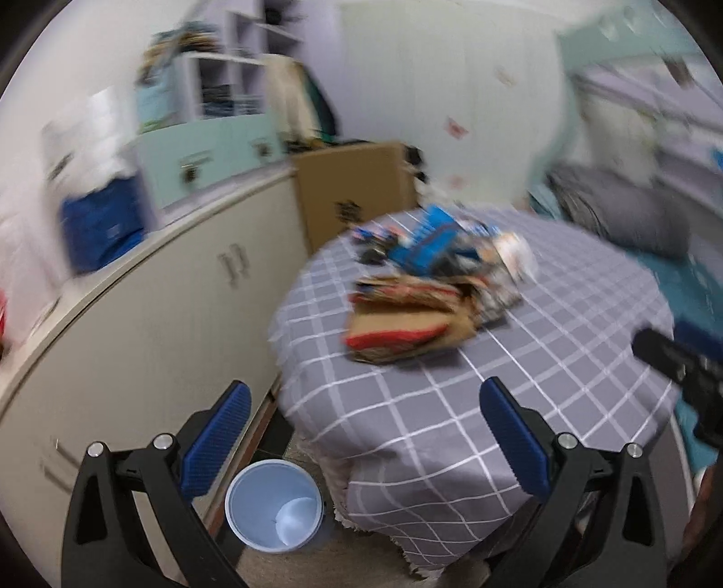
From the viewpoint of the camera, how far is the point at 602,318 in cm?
23.0

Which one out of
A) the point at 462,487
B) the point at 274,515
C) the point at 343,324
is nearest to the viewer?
the point at 462,487

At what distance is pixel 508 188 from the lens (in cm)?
153.7

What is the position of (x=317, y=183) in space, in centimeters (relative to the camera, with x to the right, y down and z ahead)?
(-18.5, -46.4, 110.5)

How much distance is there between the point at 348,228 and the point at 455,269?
973mm

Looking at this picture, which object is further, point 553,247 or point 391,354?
point 553,247

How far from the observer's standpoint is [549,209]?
1283 millimetres

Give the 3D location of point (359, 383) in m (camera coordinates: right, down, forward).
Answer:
(-0.002, 0.073, 0.221)

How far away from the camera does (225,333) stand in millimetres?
778

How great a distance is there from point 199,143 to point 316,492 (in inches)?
40.58

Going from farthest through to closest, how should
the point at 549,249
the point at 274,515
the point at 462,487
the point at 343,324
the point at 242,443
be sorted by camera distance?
the point at 242,443
the point at 274,515
the point at 549,249
the point at 343,324
the point at 462,487

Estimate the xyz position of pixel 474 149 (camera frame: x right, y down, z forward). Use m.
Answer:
(0.697, -0.897, 1.465)

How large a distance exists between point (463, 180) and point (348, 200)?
35.69 inches

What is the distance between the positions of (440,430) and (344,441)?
7.3 cm

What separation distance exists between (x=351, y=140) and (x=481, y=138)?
0.808 metres

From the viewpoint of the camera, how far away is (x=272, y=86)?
3.247ft

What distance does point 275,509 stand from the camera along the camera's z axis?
626 mm

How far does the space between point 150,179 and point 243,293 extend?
479mm

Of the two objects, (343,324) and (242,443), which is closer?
(343,324)

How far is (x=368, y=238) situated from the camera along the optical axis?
44.7cm

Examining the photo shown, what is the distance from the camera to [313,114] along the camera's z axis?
112.9 centimetres

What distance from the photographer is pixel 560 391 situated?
17.4cm

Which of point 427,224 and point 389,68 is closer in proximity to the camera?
point 427,224
